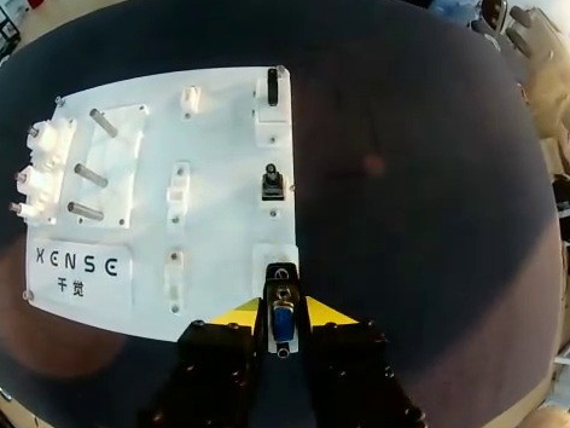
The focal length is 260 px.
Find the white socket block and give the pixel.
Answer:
(274,256)

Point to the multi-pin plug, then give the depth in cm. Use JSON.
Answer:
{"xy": [281, 327], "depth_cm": 9.3}

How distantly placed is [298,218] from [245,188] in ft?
0.160

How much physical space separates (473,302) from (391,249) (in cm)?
12.0

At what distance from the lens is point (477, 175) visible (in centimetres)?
22.8

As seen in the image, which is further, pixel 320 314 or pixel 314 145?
pixel 314 145

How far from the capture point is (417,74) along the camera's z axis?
24.9 cm

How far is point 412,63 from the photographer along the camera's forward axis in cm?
25.3

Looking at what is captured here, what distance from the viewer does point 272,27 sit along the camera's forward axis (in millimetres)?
248

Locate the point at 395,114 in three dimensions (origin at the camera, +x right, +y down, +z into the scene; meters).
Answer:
(0.114, -0.103, 0.233)

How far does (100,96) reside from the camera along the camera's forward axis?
0.213 meters

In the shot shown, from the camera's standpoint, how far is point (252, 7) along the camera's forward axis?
25.6cm

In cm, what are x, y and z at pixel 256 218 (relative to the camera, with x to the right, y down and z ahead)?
(-2.2, 0.3, 19.7)

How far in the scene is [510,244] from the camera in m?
0.216

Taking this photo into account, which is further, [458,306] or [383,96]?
[383,96]

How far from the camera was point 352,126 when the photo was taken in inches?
8.87

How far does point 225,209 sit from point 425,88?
0.264 meters

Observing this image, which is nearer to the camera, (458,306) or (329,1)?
(458,306)

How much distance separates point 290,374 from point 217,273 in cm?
10.1
